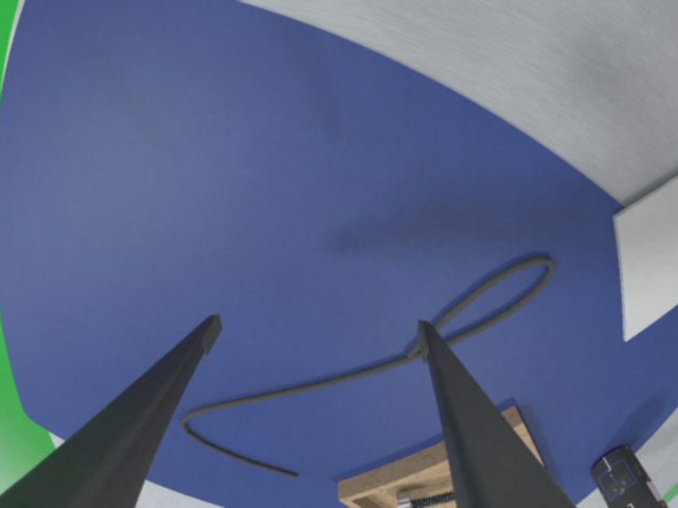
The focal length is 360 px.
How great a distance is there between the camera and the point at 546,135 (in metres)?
0.150

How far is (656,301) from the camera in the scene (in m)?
0.183

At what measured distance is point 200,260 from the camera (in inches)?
6.82

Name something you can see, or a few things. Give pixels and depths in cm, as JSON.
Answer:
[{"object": "tile", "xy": [665, 246], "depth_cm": 16.7}, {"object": "bolt", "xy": [423, 503], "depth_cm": 23.7}, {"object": "can", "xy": [625, 481], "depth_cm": 22.0}]

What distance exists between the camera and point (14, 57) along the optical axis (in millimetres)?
124

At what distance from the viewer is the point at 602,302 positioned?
18.6 cm

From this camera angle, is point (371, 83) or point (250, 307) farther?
point (250, 307)

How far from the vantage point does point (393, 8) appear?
0.129m

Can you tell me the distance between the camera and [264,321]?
0.187 meters

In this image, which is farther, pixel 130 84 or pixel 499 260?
pixel 499 260

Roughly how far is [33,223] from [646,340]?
433 mm

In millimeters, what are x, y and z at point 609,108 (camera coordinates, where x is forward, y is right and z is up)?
(142, 142, 78)

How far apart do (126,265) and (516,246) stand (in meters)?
0.208

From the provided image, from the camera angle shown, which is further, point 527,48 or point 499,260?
point 499,260

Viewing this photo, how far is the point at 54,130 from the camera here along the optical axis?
144mm

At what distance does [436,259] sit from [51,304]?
0.794ft

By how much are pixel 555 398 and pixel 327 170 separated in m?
0.227

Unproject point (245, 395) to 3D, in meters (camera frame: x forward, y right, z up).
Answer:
(0.210, -0.059, -0.088)
